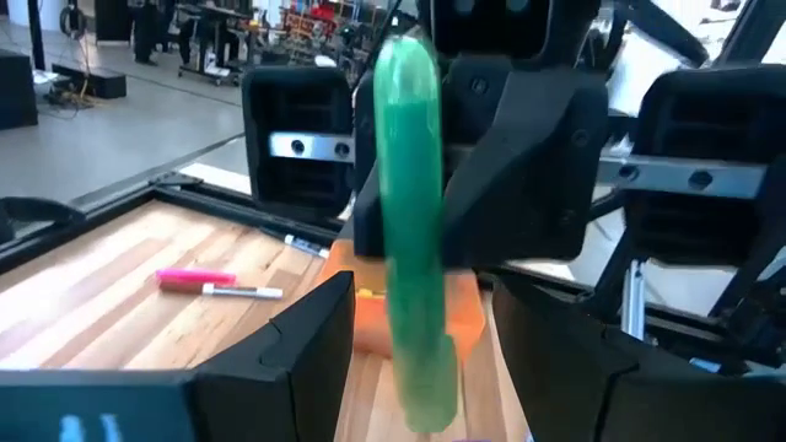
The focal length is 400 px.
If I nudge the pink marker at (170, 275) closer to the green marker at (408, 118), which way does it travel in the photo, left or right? Right.
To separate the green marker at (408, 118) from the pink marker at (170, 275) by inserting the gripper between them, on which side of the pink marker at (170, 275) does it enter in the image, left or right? Right.
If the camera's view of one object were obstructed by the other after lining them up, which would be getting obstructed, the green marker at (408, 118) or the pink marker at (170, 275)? The pink marker.
